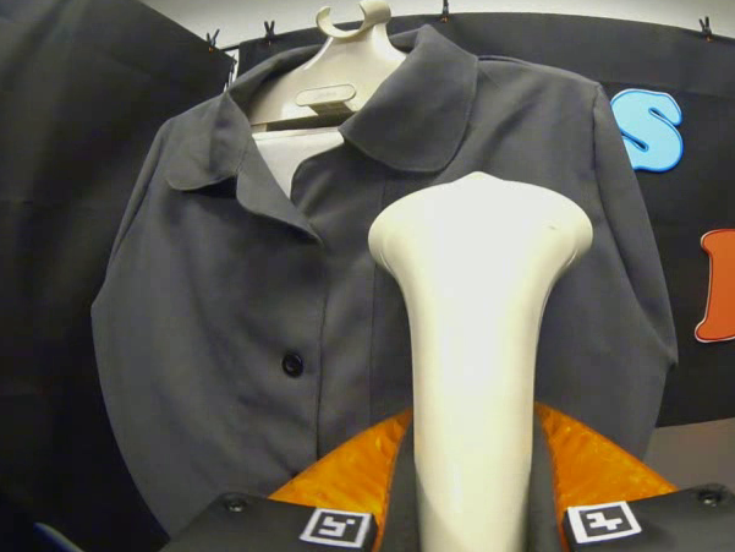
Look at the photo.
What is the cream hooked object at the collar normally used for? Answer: It is used for hanging up clothes.
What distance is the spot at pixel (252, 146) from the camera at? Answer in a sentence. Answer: It's about 0.271 metres away.
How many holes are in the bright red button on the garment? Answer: The visible button is black, not bright red.
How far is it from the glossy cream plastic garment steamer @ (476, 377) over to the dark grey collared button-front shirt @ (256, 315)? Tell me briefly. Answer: Roughly 0.175 metres in a straight line.
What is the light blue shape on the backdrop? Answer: A letter S.
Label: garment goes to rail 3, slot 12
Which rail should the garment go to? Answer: The garment should go to rail 3.
